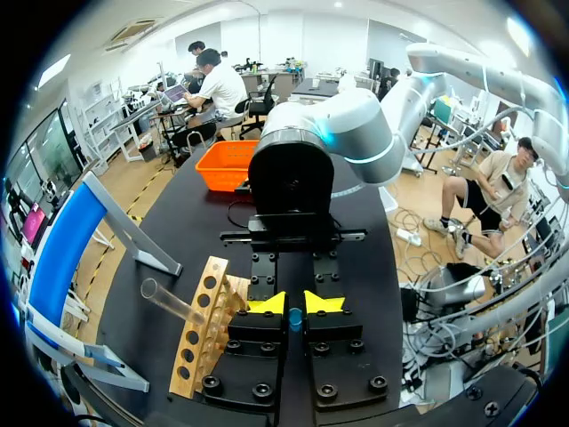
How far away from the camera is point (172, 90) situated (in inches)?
56.28

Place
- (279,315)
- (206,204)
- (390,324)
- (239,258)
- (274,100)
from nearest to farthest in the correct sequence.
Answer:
1. (279,315)
2. (390,324)
3. (239,258)
4. (206,204)
5. (274,100)

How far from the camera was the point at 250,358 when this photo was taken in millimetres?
62

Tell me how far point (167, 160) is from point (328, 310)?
279.8cm

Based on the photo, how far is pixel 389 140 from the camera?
246 mm

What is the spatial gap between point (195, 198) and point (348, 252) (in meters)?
0.435

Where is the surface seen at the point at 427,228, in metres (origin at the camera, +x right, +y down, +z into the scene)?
(1.205, 0.048, 1.404)

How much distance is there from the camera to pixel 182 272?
1.151ft

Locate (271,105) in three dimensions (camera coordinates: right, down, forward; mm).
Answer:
(-282, -1482, 2044)

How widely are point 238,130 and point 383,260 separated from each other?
103.13 inches

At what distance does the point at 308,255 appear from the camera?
1.276ft

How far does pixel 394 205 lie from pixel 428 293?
654 mm

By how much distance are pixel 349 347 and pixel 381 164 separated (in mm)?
269

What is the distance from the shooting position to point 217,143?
51.6 cm

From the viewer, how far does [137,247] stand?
369mm

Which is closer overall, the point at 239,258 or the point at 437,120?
the point at 239,258

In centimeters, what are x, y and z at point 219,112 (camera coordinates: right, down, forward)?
(-72.9, -107.6, 151.0)

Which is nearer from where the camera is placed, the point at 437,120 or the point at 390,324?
the point at 390,324

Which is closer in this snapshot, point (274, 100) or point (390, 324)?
point (390, 324)

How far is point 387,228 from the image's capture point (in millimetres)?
437

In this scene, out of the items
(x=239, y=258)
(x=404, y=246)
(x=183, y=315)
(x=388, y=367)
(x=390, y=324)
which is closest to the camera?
(x=183, y=315)

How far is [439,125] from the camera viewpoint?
146.9cm

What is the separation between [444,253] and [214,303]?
173.4 cm
